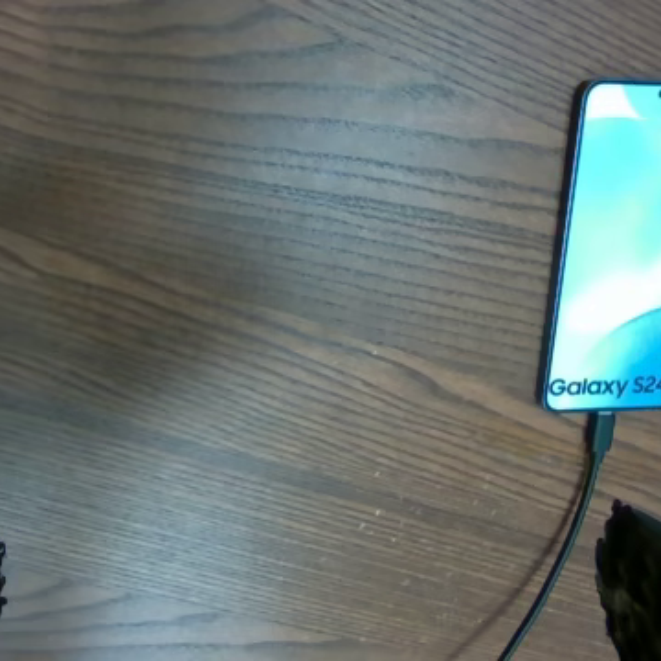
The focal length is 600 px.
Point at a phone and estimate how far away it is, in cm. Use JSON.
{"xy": [652, 129], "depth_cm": 26.9}
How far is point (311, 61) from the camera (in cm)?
25.2
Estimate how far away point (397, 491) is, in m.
0.31
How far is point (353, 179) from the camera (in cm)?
26.6
